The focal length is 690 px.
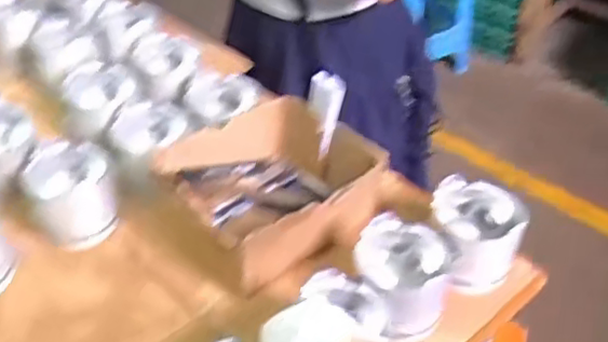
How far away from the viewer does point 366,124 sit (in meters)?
1.195

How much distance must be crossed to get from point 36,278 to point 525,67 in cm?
214.9

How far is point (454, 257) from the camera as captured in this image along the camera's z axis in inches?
27.59

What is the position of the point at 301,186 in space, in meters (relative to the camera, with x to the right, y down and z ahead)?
(-0.003, 0.018, 0.813)

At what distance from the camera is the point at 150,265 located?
0.741 m

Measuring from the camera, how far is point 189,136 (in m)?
0.784

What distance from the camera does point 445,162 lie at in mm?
2105

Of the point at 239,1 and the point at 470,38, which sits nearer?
the point at 239,1

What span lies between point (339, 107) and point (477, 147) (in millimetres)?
1516

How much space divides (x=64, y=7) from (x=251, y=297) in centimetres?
52.0

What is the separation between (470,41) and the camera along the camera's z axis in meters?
2.420

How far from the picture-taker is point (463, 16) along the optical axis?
2376mm

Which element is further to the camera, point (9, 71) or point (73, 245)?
point (9, 71)

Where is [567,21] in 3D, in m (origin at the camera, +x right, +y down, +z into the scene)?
(0.898, -0.512, 2.420)

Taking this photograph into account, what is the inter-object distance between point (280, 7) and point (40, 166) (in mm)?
435

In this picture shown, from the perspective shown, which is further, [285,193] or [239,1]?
[239,1]

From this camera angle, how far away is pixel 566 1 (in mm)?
2390

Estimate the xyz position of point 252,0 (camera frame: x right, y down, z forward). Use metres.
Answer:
(-0.077, -0.253, 1.028)

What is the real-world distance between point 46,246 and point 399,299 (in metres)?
0.364

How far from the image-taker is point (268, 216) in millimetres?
773

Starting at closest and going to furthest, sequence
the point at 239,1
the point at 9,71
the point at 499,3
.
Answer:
the point at 9,71
the point at 239,1
the point at 499,3

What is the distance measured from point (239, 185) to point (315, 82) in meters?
0.143

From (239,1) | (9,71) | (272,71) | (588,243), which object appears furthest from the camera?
(588,243)
